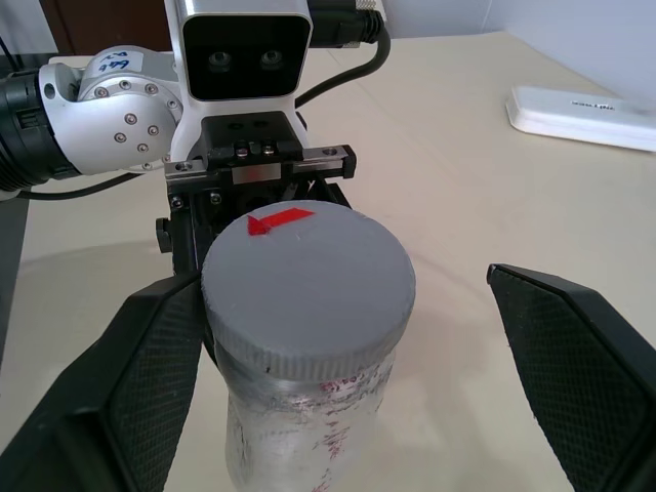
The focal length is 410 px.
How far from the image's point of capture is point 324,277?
89 millimetres

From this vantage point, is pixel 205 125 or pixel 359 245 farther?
pixel 205 125

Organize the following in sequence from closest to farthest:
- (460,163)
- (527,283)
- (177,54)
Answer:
(527,283) < (177,54) < (460,163)

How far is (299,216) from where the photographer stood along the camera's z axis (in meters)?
0.104

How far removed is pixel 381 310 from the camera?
84mm

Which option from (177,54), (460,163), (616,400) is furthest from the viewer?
(460,163)

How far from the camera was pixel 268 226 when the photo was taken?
101mm

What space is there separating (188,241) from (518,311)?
10.9 cm

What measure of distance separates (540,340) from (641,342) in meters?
0.018

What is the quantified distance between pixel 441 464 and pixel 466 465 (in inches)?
0.59

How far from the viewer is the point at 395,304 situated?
8.5 cm

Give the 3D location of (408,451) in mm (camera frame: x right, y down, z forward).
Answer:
(50, 122, 237)

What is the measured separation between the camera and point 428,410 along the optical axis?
0.839 feet

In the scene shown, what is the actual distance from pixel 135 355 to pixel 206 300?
2.3 cm

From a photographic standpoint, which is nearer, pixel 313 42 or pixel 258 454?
pixel 258 454

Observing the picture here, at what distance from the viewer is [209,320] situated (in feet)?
0.281

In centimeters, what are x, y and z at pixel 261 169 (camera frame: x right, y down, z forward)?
(-2.2, -2.6, 15.1)

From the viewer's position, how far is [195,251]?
14.4 centimetres

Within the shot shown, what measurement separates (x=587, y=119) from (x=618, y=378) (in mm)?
574

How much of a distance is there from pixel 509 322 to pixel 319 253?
46 millimetres

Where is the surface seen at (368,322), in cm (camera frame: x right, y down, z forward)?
(0.9, 1.6, 8.1)

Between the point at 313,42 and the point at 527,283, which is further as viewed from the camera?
the point at 313,42

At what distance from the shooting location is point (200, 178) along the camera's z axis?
14.9 cm
